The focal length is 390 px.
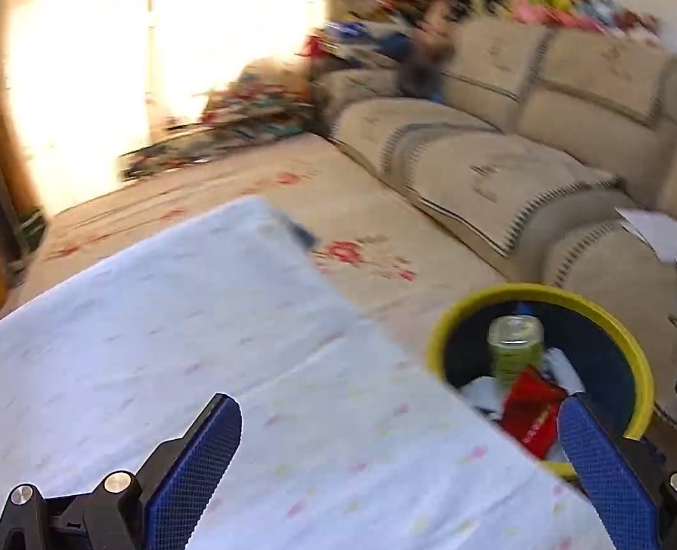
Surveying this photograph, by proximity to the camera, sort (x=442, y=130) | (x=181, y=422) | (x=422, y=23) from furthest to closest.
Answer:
(x=422, y=23), (x=442, y=130), (x=181, y=422)

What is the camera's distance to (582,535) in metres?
0.160

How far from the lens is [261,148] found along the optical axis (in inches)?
90.78

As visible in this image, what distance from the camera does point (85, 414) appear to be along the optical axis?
25.9cm

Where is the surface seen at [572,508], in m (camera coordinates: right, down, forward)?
(0.137, 0.142, 0.176)

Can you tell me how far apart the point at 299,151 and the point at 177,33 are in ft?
4.103

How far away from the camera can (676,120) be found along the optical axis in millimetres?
893

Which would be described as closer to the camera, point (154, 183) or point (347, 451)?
point (347, 451)

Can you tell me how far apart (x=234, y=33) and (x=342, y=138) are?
48.02 inches

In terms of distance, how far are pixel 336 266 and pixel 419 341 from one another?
42.0cm

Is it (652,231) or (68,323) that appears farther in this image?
(652,231)

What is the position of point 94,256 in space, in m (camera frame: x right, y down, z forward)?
(-1.108, -0.094, 1.522)

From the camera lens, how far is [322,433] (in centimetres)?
24.4

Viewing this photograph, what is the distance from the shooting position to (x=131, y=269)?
1.262 ft

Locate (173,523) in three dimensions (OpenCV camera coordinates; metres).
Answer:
(-0.038, 0.052, 0.067)

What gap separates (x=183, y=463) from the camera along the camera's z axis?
78 mm

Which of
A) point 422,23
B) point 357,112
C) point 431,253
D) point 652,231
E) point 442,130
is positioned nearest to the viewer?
point 652,231

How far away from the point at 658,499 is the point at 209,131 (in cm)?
260.1

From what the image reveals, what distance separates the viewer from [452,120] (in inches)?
63.92

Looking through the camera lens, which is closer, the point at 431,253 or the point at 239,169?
the point at 431,253

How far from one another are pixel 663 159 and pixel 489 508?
136.9 cm

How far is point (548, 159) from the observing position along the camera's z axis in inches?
44.90

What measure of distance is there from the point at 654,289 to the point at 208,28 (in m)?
2.748
